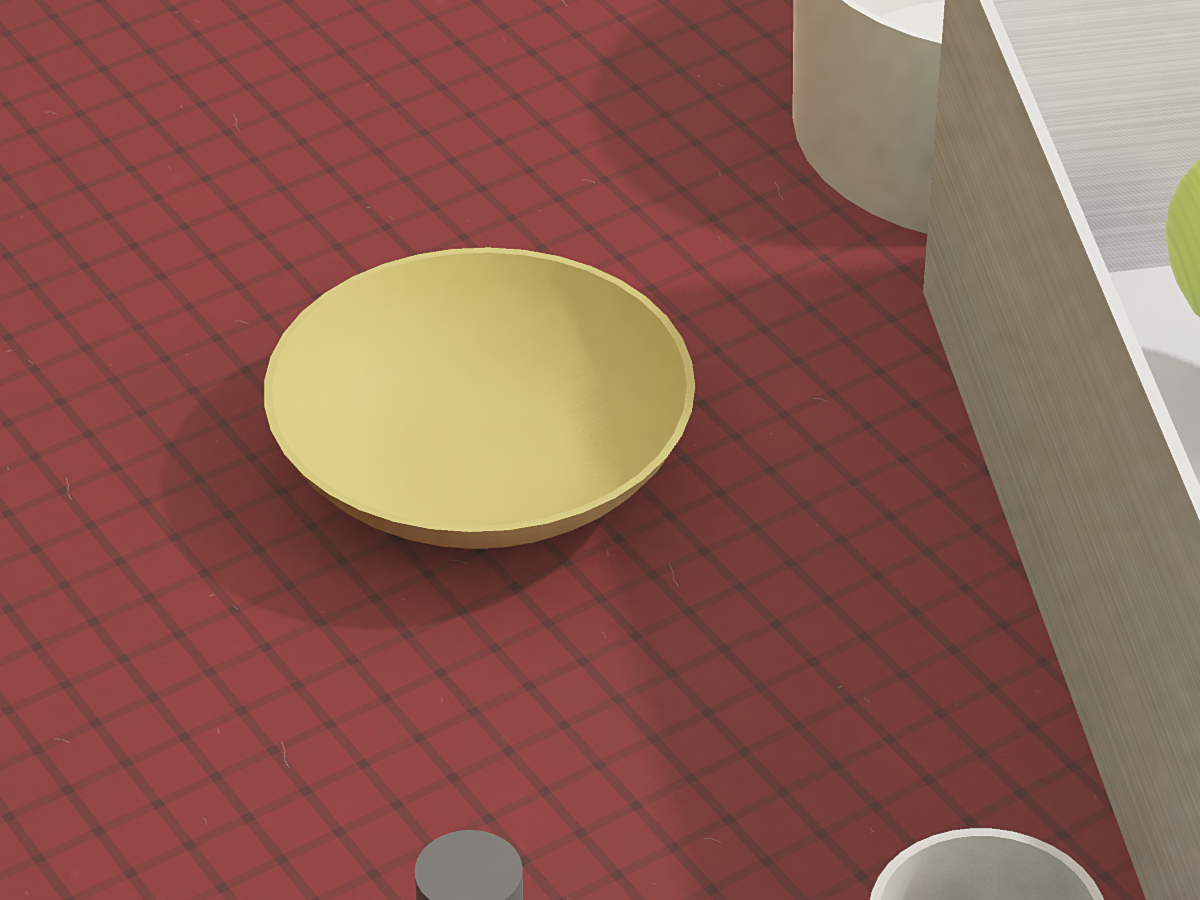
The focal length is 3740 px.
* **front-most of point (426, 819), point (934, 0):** point (426, 819)
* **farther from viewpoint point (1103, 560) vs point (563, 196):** point (563, 196)
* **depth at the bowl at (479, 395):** 141 centimetres
